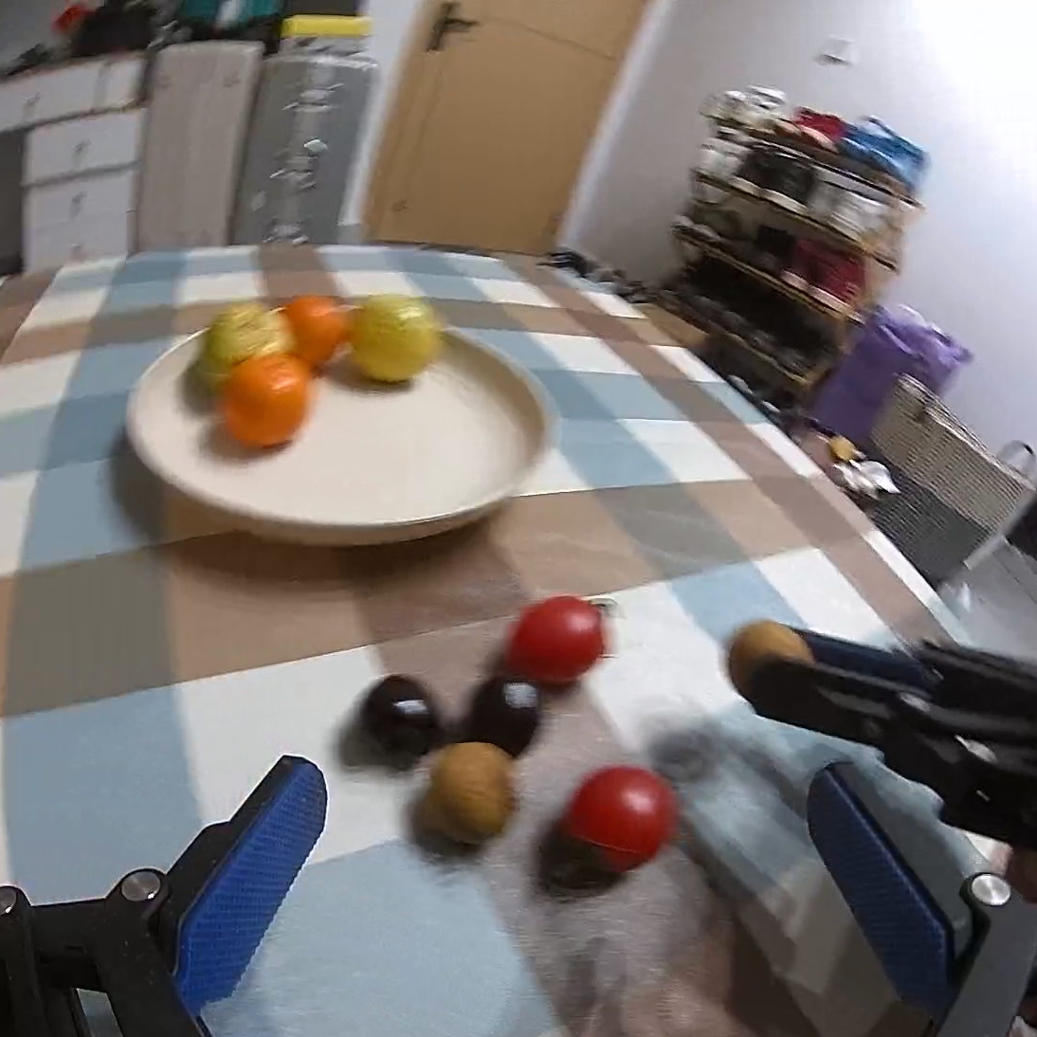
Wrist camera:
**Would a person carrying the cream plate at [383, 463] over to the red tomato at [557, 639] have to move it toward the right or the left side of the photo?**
right

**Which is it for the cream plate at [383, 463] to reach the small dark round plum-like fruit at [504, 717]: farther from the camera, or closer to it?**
closer

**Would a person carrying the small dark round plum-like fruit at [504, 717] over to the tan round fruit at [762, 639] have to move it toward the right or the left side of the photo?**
right

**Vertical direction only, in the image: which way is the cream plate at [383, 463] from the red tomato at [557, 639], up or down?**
up

